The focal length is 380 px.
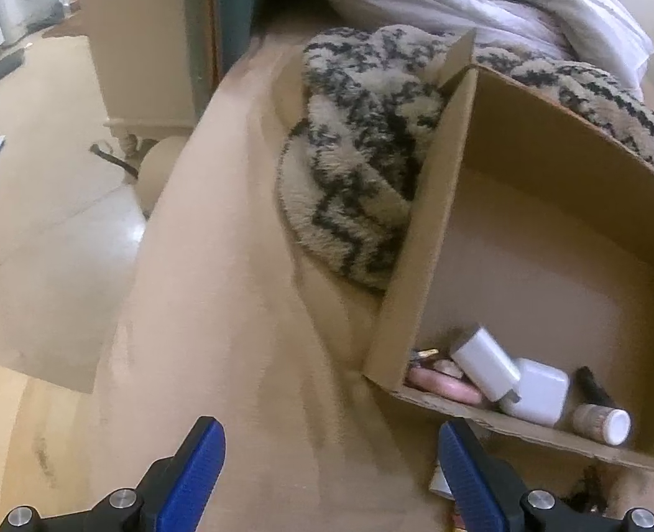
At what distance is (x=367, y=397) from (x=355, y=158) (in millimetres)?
156

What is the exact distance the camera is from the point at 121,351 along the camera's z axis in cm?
23.0

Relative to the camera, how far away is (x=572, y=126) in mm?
189

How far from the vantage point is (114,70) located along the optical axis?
2.272 ft

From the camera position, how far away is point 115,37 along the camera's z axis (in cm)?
61.0

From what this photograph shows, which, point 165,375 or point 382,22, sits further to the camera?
point 382,22

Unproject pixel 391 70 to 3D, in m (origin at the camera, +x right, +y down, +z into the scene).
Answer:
(0.061, -0.191, 0.333)

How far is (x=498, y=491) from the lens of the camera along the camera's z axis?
0.226ft

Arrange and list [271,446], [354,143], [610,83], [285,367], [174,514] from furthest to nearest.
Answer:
[610,83]
[354,143]
[285,367]
[271,446]
[174,514]

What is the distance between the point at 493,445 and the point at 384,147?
0.220 m

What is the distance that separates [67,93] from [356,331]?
1.524 m

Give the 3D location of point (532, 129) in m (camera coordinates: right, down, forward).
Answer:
(0.130, -0.092, 0.210)

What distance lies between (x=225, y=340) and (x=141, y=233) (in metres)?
0.708

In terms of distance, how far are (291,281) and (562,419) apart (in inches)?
9.10

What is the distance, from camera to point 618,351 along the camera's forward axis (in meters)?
0.256

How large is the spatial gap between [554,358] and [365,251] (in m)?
0.168

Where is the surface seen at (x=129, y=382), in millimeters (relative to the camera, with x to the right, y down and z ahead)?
(-128, 71, 215)

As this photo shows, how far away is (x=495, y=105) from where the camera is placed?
0.674 feet

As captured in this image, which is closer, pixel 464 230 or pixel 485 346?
pixel 485 346

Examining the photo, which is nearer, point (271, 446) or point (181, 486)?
point (181, 486)

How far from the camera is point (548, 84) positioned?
1.155ft

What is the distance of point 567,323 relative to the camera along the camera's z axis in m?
0.259

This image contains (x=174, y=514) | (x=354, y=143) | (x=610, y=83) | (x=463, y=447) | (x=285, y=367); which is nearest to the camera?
(x=174, y=514)
